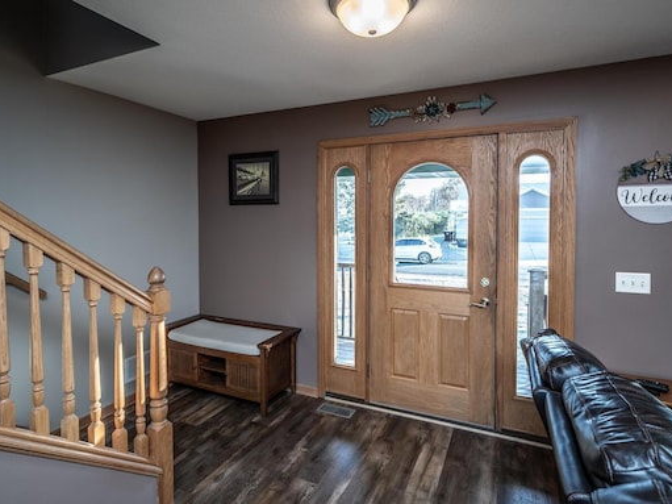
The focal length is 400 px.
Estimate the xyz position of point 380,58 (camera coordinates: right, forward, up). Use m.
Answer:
(0.25, 2.27, 1.10)

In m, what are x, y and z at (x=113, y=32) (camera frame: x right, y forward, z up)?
(-1.23, 2.18, 1.21)

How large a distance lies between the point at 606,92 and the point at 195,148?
3228 millimetres

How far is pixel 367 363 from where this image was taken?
3.13 metres

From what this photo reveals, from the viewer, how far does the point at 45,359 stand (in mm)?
2519

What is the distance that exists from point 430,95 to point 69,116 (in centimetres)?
248

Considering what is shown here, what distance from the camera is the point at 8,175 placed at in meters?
2.36

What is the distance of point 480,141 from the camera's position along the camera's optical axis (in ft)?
8.83

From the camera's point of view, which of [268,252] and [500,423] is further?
[268,252]

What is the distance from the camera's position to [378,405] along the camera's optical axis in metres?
3.09

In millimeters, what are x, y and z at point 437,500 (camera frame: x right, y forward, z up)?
(527, 2071, -1296)

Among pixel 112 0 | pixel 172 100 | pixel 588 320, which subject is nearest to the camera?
pixel 112 0

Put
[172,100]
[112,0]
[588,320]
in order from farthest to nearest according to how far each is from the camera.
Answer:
[172,100], [588,320], [112,0]

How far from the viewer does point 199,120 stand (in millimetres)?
3671

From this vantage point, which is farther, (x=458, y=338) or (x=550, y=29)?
(x=458, y=338)

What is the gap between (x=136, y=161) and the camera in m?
3.12

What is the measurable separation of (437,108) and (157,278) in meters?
2.12

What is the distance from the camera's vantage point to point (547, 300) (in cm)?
257

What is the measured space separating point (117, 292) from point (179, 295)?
201 centimetres

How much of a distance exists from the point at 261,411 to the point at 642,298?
103 inches

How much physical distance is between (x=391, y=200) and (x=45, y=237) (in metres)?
2.17

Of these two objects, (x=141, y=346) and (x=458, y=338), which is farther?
(x=458, y=338)

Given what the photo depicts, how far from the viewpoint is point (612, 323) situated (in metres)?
2.43
